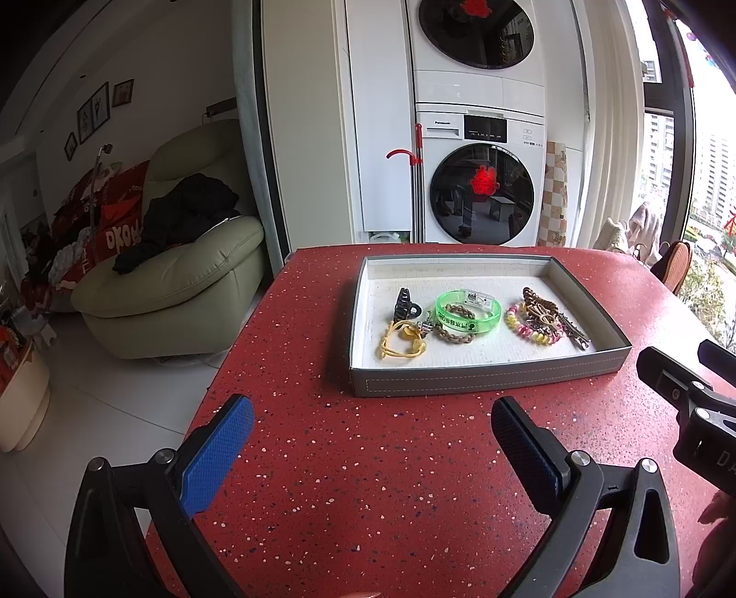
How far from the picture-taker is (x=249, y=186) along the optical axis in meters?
1.164

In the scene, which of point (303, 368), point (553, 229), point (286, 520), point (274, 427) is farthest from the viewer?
point (553, 229)

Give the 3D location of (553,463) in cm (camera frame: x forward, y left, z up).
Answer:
(6.1, -5.2, -4.3)

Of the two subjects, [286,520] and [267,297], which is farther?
[267,297]

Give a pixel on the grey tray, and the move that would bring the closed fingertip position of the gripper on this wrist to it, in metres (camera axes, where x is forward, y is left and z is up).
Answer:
(488, 380), offset (0.089, -0.098, -0.020)

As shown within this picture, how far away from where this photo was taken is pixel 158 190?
1.126m

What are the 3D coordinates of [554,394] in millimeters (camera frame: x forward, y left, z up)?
(216, -170, -74)

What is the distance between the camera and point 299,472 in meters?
0.186

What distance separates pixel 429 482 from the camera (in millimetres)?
172

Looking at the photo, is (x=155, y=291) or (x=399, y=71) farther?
(x=399, y=71)

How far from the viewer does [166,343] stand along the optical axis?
0.900 meters

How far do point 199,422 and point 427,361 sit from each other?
9.04 inches

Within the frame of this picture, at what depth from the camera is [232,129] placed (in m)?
1.099

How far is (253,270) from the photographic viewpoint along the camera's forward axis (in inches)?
40.11

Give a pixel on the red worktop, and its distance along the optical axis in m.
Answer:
[368,460], 0.191 m

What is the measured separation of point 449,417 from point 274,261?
1.073 metres

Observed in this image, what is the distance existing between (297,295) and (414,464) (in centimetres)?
28.5

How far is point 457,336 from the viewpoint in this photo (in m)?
0.278

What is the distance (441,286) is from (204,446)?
1.141 feet
